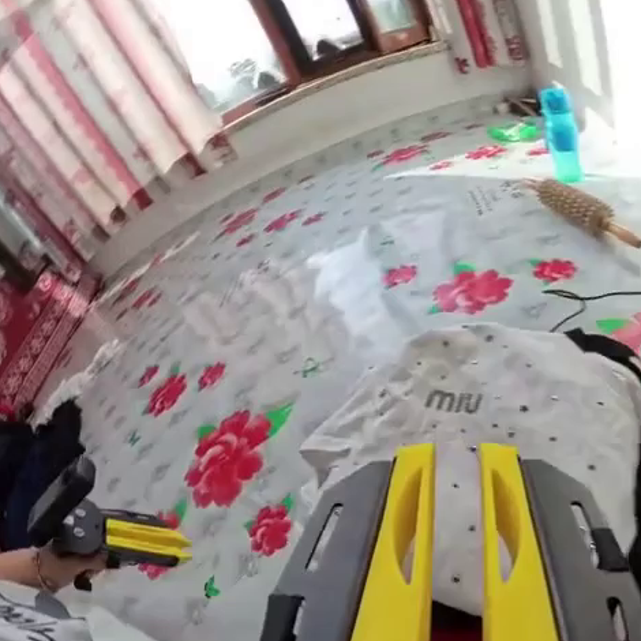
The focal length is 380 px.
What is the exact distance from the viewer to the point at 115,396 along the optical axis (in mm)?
1284

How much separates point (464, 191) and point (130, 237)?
2.153m

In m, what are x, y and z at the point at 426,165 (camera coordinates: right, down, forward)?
(0.374, -0.630, 1.484)

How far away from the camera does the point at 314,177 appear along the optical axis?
6.427 ft

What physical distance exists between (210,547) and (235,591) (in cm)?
11.1

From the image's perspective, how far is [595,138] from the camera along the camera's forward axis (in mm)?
1161

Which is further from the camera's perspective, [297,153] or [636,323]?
[297,153]

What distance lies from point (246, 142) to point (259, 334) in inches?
59.88

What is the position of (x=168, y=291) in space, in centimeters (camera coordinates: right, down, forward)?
(-67.9, -16.0, 174.3)

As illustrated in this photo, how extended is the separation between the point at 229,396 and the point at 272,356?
13.4cm

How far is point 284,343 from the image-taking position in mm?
943

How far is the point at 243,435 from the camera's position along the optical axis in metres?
0.767

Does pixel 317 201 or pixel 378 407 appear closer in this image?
pixel 378 407

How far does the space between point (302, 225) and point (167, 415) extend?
2.757 ft

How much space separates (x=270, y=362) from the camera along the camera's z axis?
2.987 ft

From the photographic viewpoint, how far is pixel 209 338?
45.96 inches

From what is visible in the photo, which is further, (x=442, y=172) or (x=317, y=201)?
(x=317, y=201)

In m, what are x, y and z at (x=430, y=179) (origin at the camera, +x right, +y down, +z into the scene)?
(0.358, -0.524, 1.353)

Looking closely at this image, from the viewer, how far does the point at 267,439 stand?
72.2cm

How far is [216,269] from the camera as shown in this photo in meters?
1.598

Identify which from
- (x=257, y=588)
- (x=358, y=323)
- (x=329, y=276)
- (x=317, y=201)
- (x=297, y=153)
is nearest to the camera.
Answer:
(x=257, y=588)

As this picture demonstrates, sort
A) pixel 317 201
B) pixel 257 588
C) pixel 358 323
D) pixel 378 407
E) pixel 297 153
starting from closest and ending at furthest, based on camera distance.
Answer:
pixel 378 407 → pixel 257 588 → pixel 358 323 → pixel 317 201 → pixel 297 153

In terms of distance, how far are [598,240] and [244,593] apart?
1009 mm
